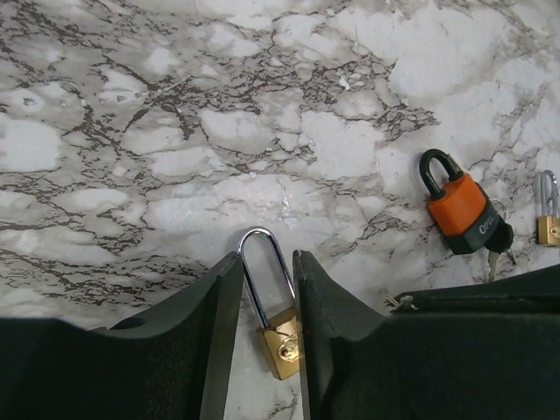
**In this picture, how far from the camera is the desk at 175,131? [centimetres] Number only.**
16.4

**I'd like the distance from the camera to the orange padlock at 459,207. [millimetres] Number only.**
230

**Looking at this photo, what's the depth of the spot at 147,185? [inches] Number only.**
6.1

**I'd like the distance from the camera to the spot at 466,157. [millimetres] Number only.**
273

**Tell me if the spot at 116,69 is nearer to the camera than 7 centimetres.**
No

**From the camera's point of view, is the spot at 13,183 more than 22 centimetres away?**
No

